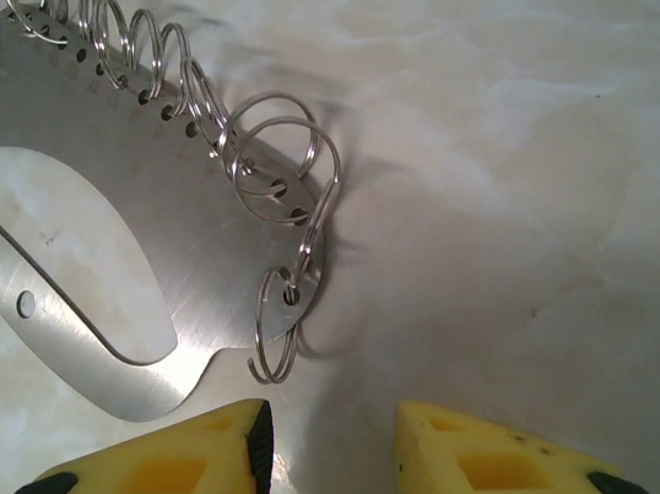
The spot at x=366, y=412 is at a depth of 9.8 cm.
The distance of the spot at x=115, y=45 from the spot at x=31, y=164 is about 4.6 cm.
When the spot at x=212, y=65 and the spot at x=429, y=66 are compared by camera distance, the farther is the spot at x=212, y=65.
The spot at x=115, y=45 is at a depth of 13.9 cm.
From the lens, the spot at x=31, y=164 is about 14.8 cm away.
A straight line from the spot at x=414, y=348 to the spot at x=626, y=228 would be 4.4 cm long.
The spot at x=414, y=348 has a depth from the camera of 9.6 cm.
The spot at x=626, y=228 lies at roughly 8.4 cm from the camera.
